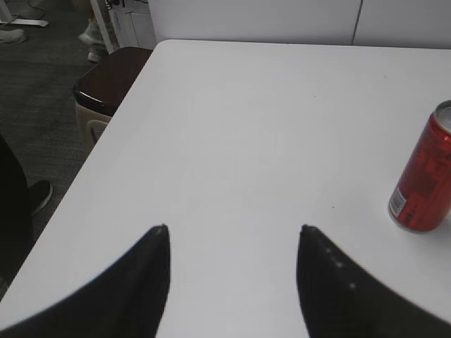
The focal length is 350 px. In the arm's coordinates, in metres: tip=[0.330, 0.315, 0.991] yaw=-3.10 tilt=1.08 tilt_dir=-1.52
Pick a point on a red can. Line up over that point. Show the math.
Red can: pixel (423, 173)
Going straight down, the gripper lands: below the image
Offset right in the image ≈ 0.172 m
Offset up in the image ≈ 0.144 m
Image right, in the arm's axes = (cos(yaw), sin(yaw)) = (cos(-3.10), sin(-3.10)) = (-0.999, -0.042)
Image up, in the arm's axes = (-sin(yaw), cos(yaw)) = (0.042, -0.999)
Move = offset right × image right + offset up × image up = 0.172 × (-0.999, -0.042) + 0.144 × (0.042, -0.999) = (-0.166, -0.151) m
Goal = tip + move = (0.330, 0.315) + (-0.166, -0.151) = (0.164, 0.164) m
Distance to move = √((-0.166)² + (-0.151)²) = 0.224 m
Lined up already (within 0.02 m)? 0.224 ≥ 0.02, so no
